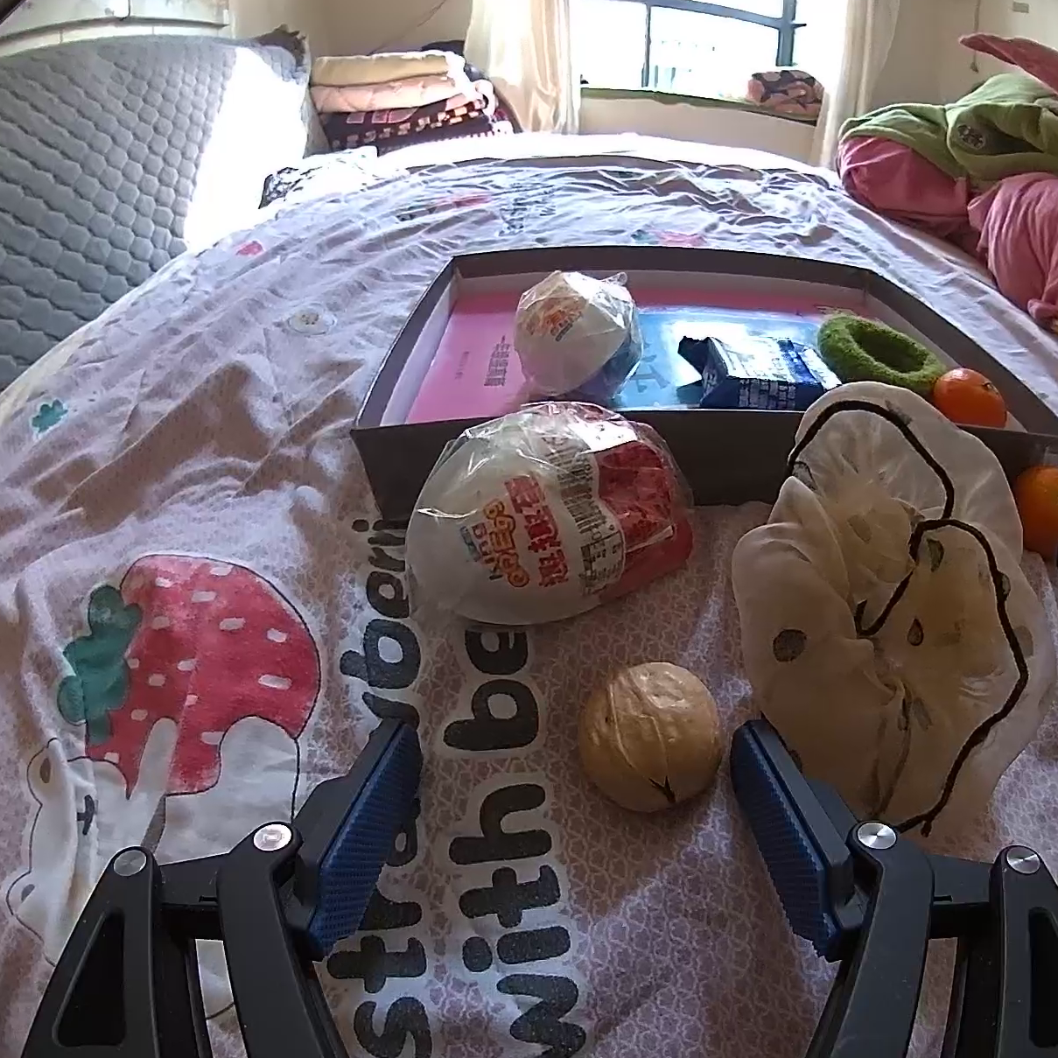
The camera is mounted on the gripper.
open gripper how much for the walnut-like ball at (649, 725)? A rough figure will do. about 30 mm
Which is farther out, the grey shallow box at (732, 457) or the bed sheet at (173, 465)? the bed sheet
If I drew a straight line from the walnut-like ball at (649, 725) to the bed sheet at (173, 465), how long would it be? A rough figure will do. about 258 mm
